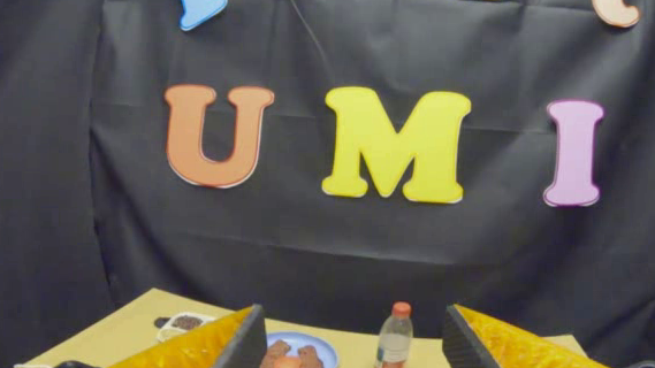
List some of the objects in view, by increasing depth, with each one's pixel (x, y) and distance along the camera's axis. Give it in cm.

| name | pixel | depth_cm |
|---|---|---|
| pink letter | [576, 121] | 84.8 |
| yellow letter | [428, 138] | 91.0 |
| orange letter | [188, 104] | 96.3 |

